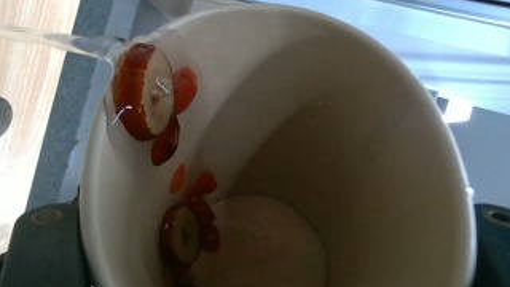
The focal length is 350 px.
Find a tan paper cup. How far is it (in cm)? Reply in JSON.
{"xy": [313, 128], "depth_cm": 11.6}
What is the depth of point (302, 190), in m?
0.144
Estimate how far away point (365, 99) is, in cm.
9.1
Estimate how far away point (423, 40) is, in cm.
133.3
